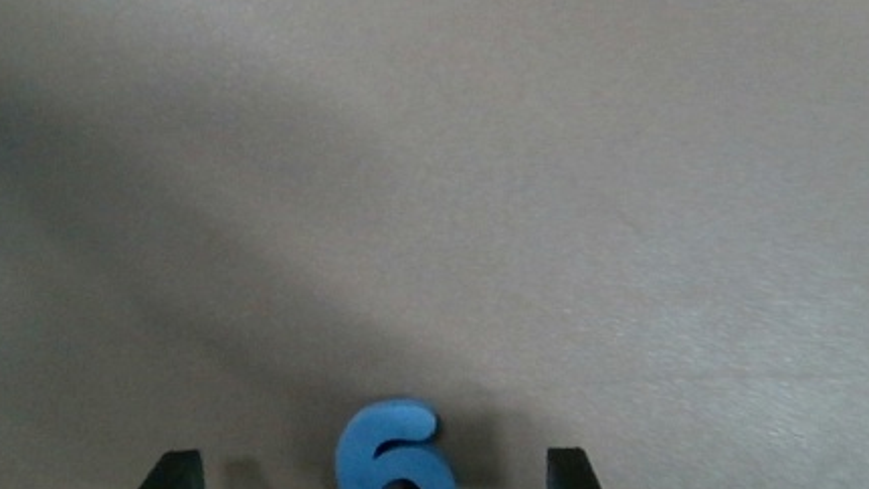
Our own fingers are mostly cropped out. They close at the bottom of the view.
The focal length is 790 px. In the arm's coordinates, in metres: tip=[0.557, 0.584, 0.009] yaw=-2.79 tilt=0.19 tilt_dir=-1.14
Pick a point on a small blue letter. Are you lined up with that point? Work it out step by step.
Small blue letter: pixel (397, 481)
Spot straight below the gripper: (376, 473)
Error right in the picture: about 0.004 m
Error up in the picture: about -0.004 m
Picture right, in the arm's axes = (cos(yaw), sin(yaw)) = (cos(-2.79), sin(-2.79)) = (-0.939, -0.344)
Picture up, in the arm's axes = (-sin(yaw), cos(yaw)) = (0.344, -0.939)
Move = error right * picture right + error up * picture up = 0.004 * (-0.939, -0.344) + (-0.004) * (0.344, -0.939) = (-0.005, 0.002) m
Target = tip + move = (0.557, 0.584) + (-0.005, 0.002) = (0.552, 0.586) m
Length of the move = sqrt((-0.005)^2 + 0.002^2) = 0.005 m
Lined up (within 0.02 m)? 0.005 < 0.02, so yes
